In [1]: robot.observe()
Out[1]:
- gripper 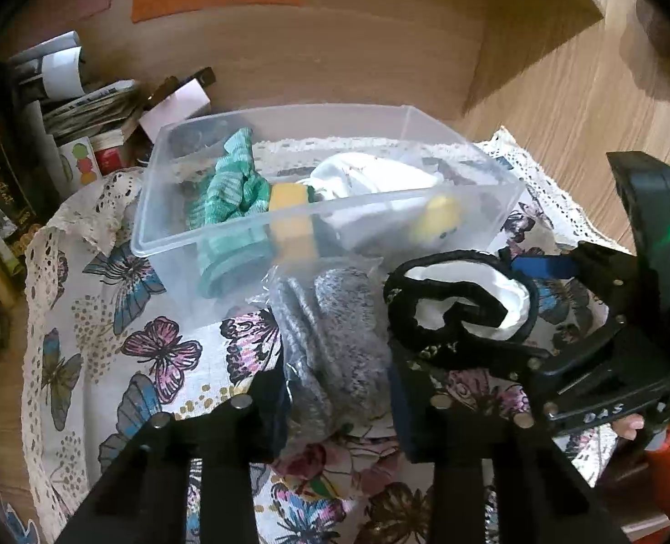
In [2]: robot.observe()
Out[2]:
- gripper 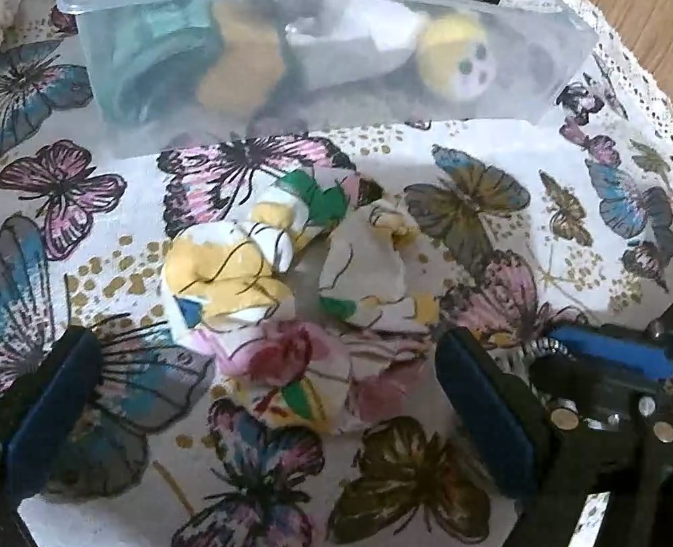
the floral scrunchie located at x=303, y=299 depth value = 116 mm
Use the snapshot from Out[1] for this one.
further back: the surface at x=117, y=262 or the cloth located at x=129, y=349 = The surface at x=117, y=262
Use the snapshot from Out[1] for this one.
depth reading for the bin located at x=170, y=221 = 147 mm
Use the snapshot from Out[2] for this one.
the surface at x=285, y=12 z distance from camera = 106 mm
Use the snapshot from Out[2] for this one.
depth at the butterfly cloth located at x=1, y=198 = 110 mm
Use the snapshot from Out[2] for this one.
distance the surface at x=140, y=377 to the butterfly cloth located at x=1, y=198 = 85 mm
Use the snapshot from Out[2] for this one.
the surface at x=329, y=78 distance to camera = 144 mm
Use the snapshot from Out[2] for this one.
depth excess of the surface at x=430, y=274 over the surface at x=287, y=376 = 52 mm
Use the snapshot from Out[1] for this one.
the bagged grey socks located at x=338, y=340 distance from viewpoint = 109 mm
